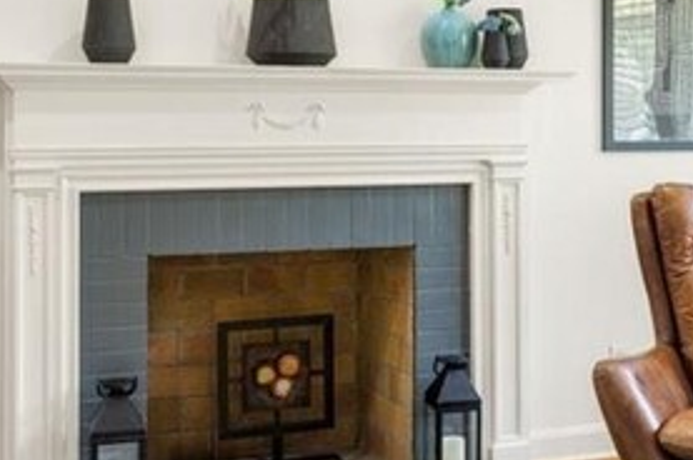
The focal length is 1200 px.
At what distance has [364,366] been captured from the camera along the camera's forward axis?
4452mm

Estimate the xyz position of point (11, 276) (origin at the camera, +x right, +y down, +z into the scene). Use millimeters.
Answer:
(-964, 128, 3689)

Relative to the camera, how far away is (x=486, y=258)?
4.03 metres

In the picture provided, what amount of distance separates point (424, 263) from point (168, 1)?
1.17 m

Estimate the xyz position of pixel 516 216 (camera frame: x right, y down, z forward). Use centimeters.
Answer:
(57, -4, 405)

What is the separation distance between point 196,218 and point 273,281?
537 mm

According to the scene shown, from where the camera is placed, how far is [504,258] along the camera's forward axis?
4045 millimetres

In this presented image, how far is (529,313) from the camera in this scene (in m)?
4.11

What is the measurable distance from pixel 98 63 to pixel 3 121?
13.2 inches

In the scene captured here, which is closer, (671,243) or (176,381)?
(671,243)

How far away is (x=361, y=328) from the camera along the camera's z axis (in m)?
4.44

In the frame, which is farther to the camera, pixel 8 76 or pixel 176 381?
pixel 176 381

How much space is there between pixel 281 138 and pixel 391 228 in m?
0.48

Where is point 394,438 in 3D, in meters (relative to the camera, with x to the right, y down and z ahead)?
(0.17, 0.71, 4.20)

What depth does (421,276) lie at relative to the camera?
13.2ft

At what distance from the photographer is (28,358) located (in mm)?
3704

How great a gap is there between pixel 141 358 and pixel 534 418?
138 centimetres

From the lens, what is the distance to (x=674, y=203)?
3.23 metres

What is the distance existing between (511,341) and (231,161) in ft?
3.69

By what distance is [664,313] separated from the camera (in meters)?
3.21
